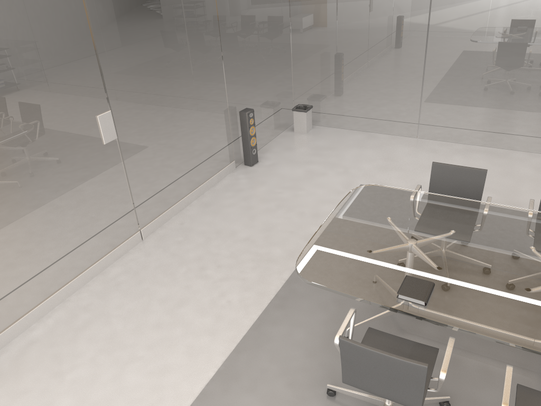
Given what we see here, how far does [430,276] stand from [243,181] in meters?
3.17

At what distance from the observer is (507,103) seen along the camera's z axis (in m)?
5.60

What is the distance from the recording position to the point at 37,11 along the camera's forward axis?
3204 mm

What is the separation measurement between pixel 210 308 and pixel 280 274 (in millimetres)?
676

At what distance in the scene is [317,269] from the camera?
286 centimetres

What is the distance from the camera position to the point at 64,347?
342cm

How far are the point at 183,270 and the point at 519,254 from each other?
103 inches

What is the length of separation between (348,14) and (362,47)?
18.0 inches

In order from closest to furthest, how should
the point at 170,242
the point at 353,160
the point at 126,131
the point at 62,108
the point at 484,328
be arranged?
the point at 484,328 → the point at 62,108 → the point at 126,131 → the point at 170,242 → the point at 353,160

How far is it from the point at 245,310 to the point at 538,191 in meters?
3.40

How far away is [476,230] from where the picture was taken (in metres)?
3.11

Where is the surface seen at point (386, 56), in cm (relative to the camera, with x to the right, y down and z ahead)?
(149, -189, 603)

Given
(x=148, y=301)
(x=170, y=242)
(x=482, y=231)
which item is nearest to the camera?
(x=482, y=231)

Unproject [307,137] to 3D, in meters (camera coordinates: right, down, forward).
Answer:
(0.53, -0.93, 6.63)

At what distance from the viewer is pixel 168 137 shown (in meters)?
4.64

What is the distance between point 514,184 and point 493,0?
205 cm

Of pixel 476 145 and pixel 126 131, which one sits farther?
pixel 476 145

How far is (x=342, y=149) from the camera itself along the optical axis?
617cm

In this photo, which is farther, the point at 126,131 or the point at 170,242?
the point at 170,242

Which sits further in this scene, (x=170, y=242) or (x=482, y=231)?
(x=170, y=242)

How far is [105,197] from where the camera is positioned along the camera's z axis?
4.07 meters

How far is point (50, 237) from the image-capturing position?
3650 millimetres

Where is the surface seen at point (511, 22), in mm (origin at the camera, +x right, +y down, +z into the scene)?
(2674, -1999, 5206)
